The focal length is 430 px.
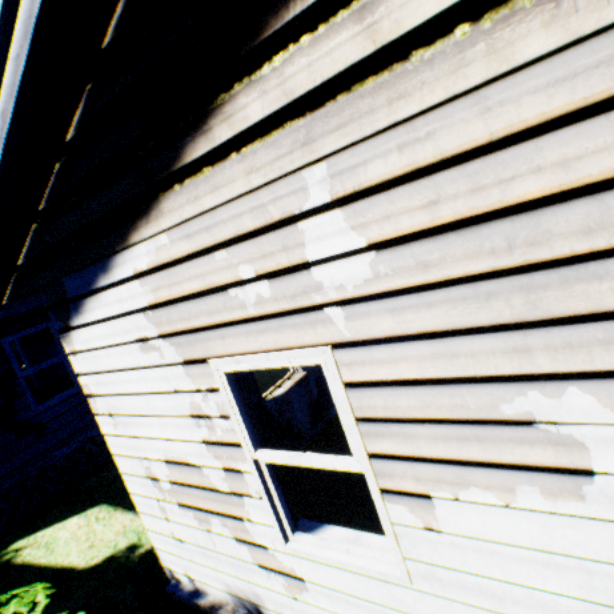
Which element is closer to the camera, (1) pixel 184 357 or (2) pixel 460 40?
(2) pixel 460 40

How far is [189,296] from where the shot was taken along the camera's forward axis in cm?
287

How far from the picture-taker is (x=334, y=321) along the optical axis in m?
2.31

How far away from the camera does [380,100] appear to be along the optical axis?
5.88ft

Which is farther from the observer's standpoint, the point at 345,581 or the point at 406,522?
the point at 345,581

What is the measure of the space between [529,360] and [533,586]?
1252 millimetres

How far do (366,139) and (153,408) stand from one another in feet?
9.40

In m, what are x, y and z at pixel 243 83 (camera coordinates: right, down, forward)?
(-0.33, -1.12, 2.09)

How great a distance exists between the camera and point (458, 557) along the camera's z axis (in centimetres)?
242

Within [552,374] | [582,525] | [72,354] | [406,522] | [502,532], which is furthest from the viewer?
[72,354]

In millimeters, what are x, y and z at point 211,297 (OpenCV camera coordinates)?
(-638, -61, 2759)

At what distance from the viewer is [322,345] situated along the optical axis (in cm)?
241

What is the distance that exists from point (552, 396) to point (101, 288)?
3183 mm

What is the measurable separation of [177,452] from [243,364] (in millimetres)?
1415

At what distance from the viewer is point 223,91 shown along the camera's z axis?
7.11 feet

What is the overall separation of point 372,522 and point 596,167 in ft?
13.8

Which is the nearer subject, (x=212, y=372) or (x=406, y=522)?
(x=406, y=522)

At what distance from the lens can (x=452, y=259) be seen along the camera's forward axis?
73.7 inches

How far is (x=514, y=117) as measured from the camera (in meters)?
1.58

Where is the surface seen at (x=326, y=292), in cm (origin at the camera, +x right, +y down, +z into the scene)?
(10, -8, 227)

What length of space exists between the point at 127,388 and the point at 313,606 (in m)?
2.34

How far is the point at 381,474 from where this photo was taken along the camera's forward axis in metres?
2.51

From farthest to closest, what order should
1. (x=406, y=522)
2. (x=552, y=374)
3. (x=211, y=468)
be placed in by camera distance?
(x=211, y=468), (x=406, y=522), (x=552, y=374)
